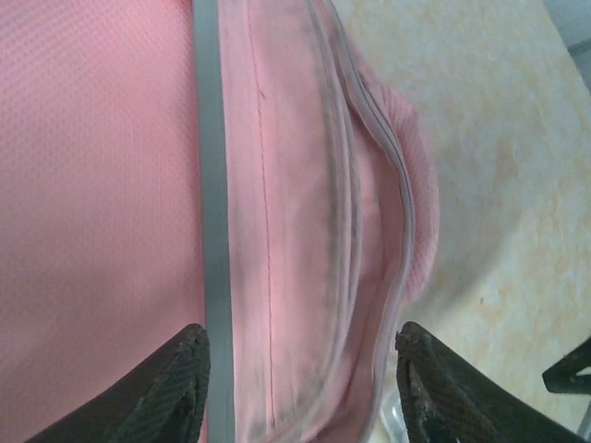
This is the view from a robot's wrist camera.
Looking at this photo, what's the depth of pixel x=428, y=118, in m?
It's about 0.325 m away.
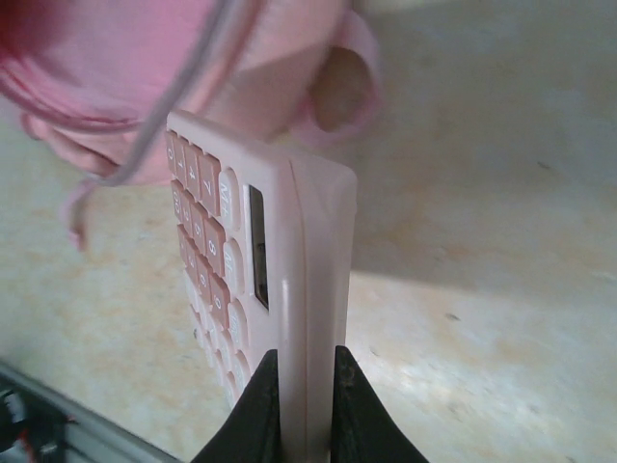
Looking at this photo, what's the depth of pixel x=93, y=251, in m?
It's about 0.374 m away.
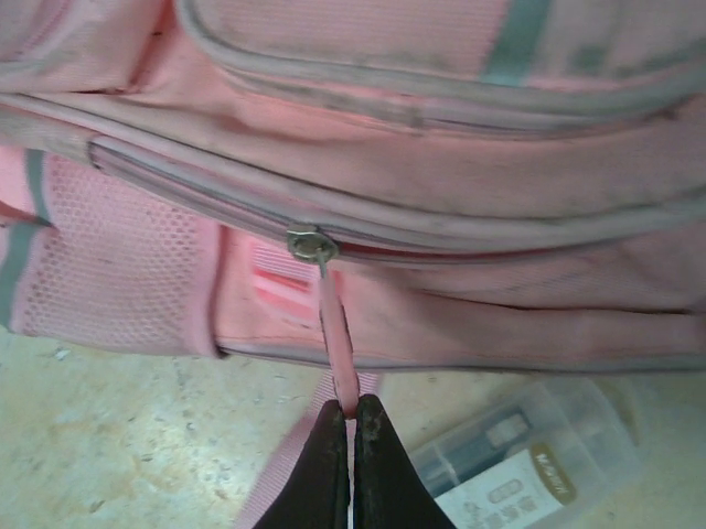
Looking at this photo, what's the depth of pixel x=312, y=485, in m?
It's about 0.066 m away.
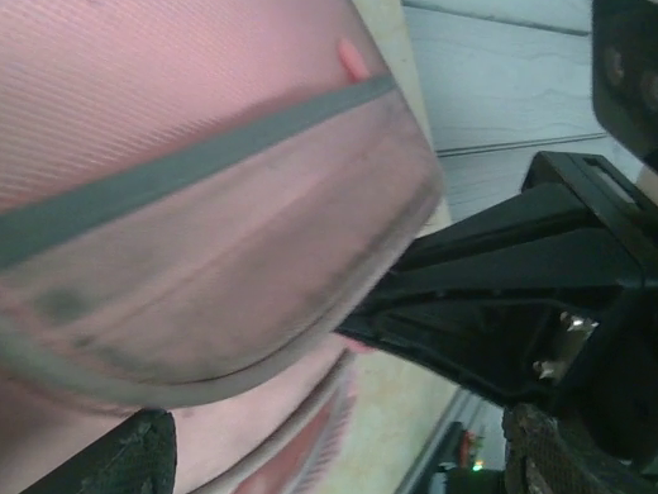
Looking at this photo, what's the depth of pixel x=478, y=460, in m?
It's about 0.581 m away.
